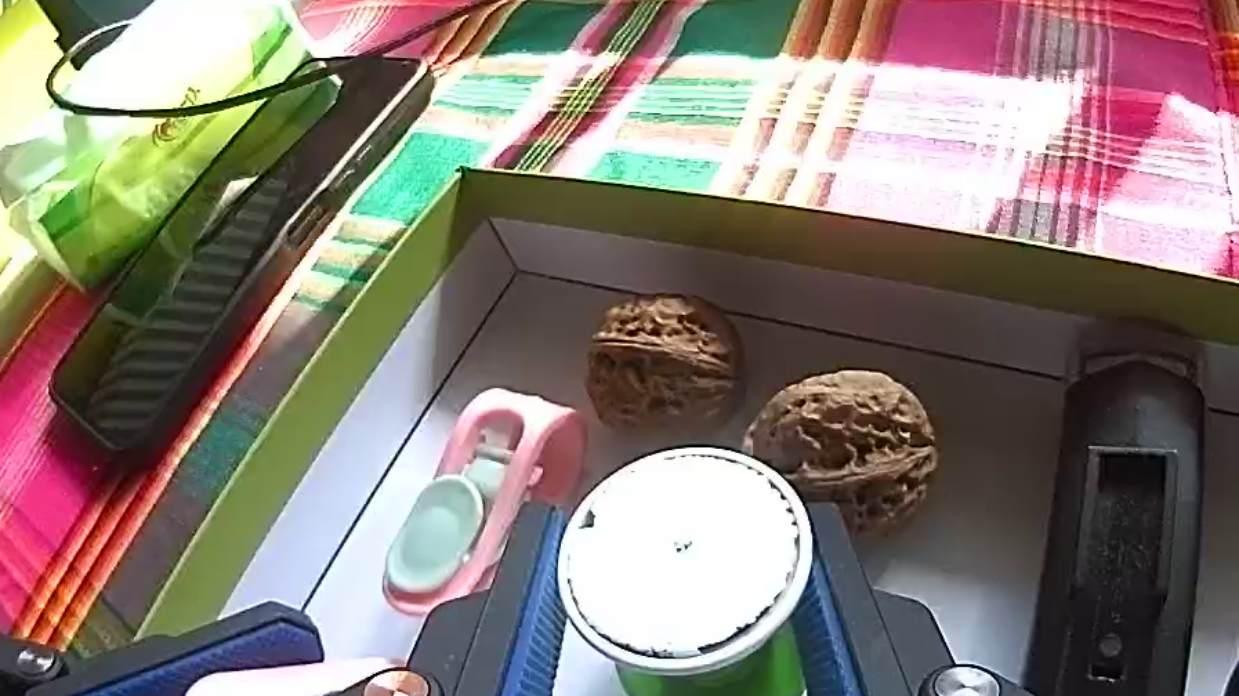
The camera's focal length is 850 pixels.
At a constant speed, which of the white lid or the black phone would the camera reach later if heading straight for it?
The black phone.
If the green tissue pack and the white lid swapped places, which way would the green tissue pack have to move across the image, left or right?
Right.
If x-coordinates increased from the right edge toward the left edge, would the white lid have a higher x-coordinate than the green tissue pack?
No.
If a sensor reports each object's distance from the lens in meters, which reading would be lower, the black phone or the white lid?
The white lid.
